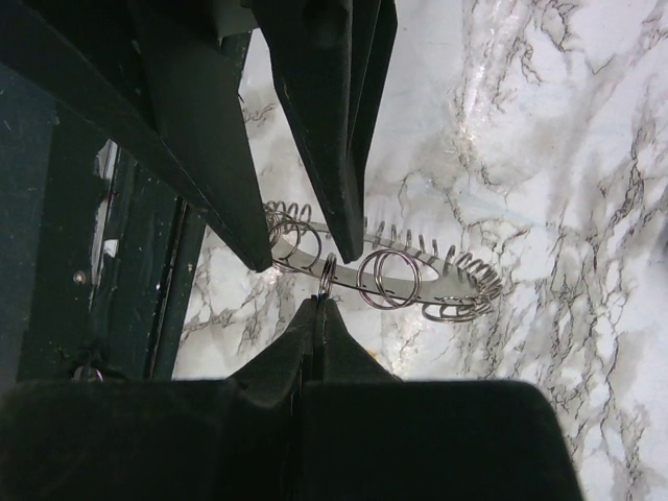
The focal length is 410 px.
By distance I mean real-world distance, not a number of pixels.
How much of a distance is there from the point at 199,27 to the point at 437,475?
127 mm

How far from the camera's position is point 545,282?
1.023 feet

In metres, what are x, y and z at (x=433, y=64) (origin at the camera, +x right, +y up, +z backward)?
(0.071, 0.138, -0.299)

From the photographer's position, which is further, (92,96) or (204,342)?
(204,342)

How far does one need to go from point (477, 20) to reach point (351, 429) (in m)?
0.329

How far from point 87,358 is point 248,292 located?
7.01 inches

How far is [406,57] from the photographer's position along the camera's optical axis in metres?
0.301

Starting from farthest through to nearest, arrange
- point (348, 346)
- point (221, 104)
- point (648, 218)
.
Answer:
point (648, 218), point (221, 104), point (348, 346)

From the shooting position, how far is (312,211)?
1.084 feet

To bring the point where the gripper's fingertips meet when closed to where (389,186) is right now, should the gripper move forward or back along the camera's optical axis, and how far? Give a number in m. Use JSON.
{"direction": "forward", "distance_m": 0.169}

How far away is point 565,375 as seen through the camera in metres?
0.321

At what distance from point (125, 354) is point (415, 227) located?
0.290m

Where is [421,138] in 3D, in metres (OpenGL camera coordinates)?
(0.064, 0.086, -0.308)

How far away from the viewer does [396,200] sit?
1.046 feet

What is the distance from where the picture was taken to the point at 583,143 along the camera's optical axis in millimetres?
292

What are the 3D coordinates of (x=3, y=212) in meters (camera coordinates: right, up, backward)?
(-0.306, 0.037, -0.372)

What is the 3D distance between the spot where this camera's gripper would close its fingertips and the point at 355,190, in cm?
4.6

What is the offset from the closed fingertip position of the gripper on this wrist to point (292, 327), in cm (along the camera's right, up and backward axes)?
(-0.6, -0.1, 3.5)

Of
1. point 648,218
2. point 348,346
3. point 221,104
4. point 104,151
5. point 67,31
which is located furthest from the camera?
point 104,151

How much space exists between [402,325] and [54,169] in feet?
1.083

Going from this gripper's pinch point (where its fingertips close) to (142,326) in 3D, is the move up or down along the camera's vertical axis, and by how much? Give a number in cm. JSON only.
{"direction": "down", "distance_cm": 4.8}

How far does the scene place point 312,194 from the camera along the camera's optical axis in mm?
328

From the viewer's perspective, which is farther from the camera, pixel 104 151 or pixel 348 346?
pixel 104 151

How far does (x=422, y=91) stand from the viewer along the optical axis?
303mm

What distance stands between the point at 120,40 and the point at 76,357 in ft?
1.286

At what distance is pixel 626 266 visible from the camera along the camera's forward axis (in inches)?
11.85

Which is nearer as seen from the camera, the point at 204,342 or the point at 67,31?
the point at 67,31
